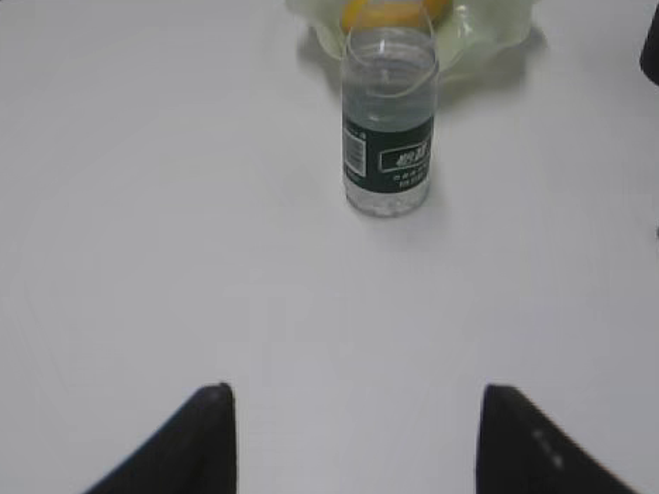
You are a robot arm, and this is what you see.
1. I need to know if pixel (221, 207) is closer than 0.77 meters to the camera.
Yes.
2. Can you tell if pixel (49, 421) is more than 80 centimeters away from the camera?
No.
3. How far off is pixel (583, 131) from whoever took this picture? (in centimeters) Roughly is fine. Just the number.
52
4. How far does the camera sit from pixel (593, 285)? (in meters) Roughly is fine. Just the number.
0.43
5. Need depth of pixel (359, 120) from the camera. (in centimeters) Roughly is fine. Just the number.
42
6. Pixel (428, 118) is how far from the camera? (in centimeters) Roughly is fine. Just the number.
42
